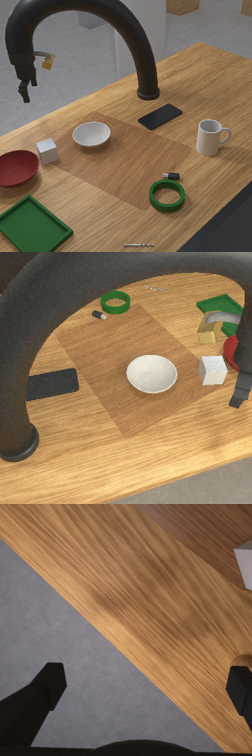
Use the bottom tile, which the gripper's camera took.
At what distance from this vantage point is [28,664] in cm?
109.0

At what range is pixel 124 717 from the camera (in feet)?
3.920

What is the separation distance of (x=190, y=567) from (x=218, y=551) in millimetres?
34

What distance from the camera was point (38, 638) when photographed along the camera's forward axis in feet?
3.353

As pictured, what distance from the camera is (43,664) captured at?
1.084m

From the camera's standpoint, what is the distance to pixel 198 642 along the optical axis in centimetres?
26.9

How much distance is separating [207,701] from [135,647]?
147 millimetres

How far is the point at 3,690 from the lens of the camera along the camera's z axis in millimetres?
1174

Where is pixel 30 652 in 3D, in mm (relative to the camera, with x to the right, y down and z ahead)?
(-482, 116, 1060)

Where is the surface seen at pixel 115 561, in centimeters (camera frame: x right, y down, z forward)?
(-1.2, -8.1, 23.6)

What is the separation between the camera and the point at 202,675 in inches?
11.41

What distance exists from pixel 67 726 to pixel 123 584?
1.247m

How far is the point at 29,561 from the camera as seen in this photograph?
24.5cm

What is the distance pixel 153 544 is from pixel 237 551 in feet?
0.307

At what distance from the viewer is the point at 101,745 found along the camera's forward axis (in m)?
1.304

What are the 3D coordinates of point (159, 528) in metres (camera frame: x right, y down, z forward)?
(0.038, -0.112, 0.218)
